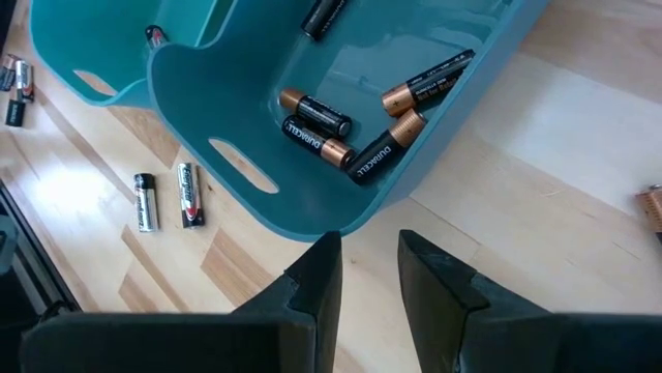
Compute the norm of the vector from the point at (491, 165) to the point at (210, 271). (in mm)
About 206 mm.
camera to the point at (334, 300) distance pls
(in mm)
About 84 mm.
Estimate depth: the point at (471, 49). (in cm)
About 16.3 cm.
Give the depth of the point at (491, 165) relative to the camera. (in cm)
About 16.4 cm.
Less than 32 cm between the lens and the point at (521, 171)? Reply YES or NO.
YES.
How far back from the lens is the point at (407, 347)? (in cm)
About 18.0 cm.
